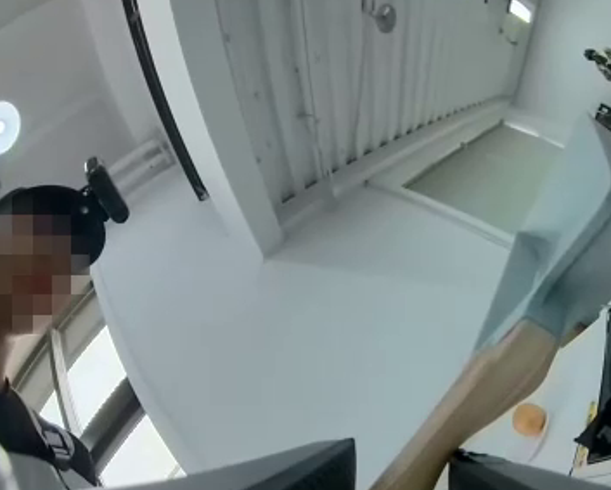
Between the spot at pixel (x=449, y=122) and the spot at pixel (x=215, y=331), the one lying at greater depth is the spot at pixel (x=449, y=122).
Of the two, the spot at pixel (x=464, y=238) and the spot at pixel (x=449, y=457), the one nearest the camera is the spot at pixel (x=449, y=457).
The range from the camera to the spot at pixel (x=255, y=371) is 1.32 m.
